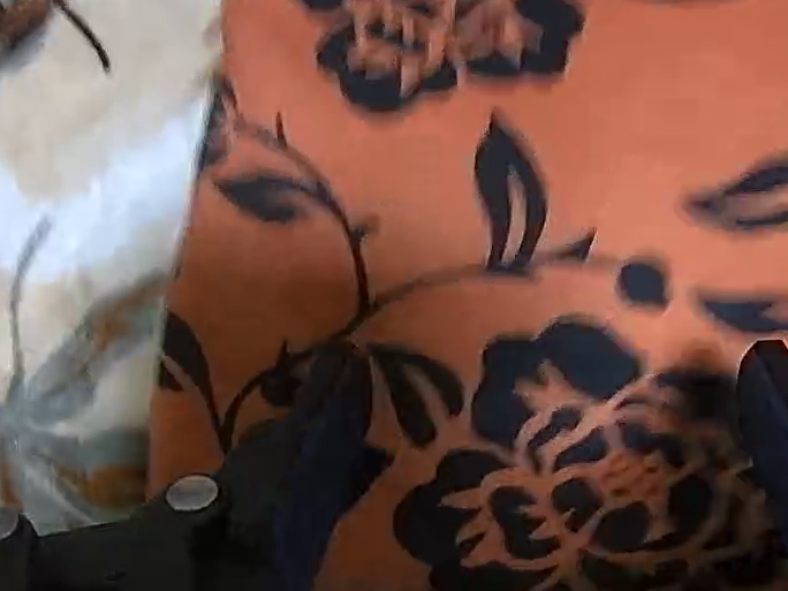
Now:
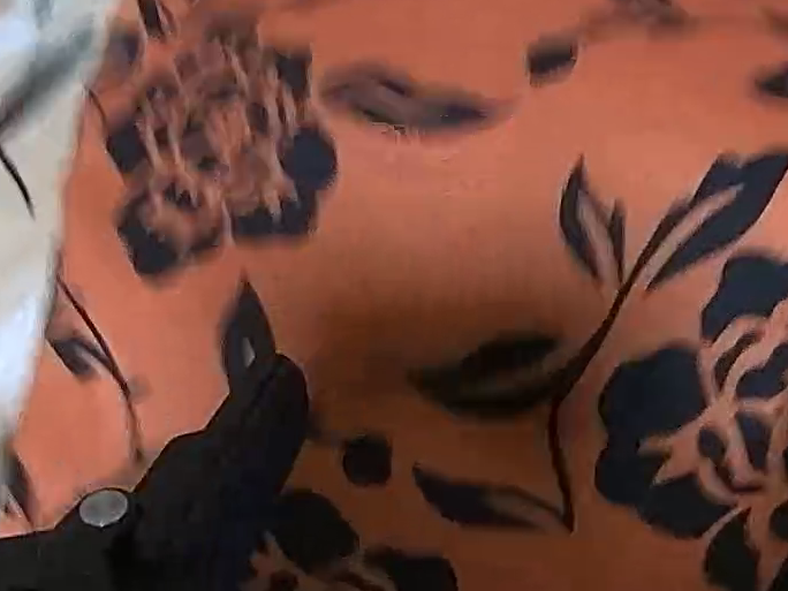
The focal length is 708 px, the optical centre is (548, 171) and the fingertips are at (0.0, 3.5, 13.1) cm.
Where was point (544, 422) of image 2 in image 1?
out of view
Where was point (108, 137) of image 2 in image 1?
out of view
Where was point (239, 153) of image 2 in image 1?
[457, 3]
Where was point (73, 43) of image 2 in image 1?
out of view
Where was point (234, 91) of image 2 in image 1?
out of view
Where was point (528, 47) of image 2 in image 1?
out of view
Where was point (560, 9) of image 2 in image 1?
out of view
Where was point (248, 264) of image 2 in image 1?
[493, 102]
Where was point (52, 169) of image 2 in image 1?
[174, 18]
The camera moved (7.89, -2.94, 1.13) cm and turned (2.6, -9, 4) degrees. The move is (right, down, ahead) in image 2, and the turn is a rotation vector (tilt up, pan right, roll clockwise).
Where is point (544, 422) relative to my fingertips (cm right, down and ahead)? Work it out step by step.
Same point in image 1: out of view, so can't triangulate
Depth by eye ≈ 12.1 cm
Right of the camera ≈ -0.1 cm
Down from the camera ≈ 4.5 cm
From the fingertips = (right, down, depth) - fingertips = (-0.1, 4.5, 12.1) - (0.0, 3.5, 13.1) = (-0.1, 1.0, -1.0) cm
Between the fingers? yes
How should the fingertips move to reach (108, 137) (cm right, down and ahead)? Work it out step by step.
Same point in image 1: out of view, so can't triangulate
Depth by eye ≈ 17.3 cm
Right of the camera ≈ -12.5 cm
Down from the camera ≈ -1.0 cm
From the fingertips = (right, down, depth) - fingertips = (-12.5, -1.0, 17.3) - (0.0, 3.5, 13.1) = (-12.5, -4.5, 4.2) cm
Between the fingers? no
